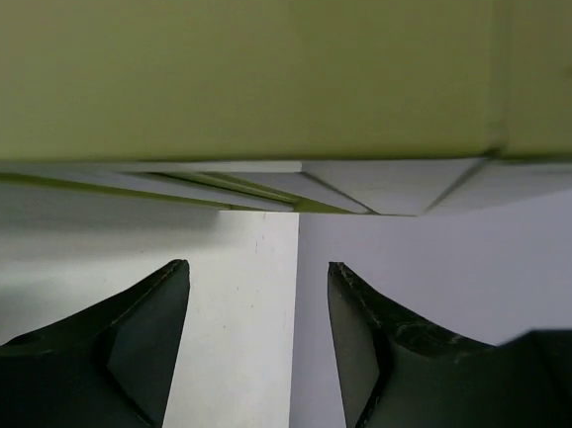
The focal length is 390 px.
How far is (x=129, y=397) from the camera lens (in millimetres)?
86

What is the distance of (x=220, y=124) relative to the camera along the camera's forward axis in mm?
62

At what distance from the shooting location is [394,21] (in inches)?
2.10

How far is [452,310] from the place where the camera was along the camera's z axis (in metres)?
0.608

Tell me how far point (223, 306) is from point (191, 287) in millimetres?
68

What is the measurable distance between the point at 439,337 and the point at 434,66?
0.168ft

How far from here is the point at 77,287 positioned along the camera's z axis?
0.663ft

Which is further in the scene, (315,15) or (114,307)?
(114,307)

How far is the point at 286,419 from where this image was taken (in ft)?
1.994

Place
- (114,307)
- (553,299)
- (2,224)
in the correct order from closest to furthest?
(114,307)
(2,224)
(553,299)

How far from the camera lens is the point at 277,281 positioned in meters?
0.539

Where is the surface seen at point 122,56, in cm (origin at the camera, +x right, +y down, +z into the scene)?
(-2.9, -2.8, 6.7)

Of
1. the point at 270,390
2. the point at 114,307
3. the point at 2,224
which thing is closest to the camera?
the point at 114,307

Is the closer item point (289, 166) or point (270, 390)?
point (289, 166)

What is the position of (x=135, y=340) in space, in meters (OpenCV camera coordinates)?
(-0.036, 0.030, 0.090)

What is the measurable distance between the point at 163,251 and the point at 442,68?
256mm

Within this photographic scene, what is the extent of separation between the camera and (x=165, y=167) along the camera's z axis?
7.2cm

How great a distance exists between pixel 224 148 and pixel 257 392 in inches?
18.70

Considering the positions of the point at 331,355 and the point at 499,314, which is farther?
the point at 331,355

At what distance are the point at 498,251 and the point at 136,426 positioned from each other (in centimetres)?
62.1

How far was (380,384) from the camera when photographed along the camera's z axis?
0.245 ft

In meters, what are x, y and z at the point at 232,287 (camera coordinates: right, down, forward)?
(-0.056, 0.075, 0.396)

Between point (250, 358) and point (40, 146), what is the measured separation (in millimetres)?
417
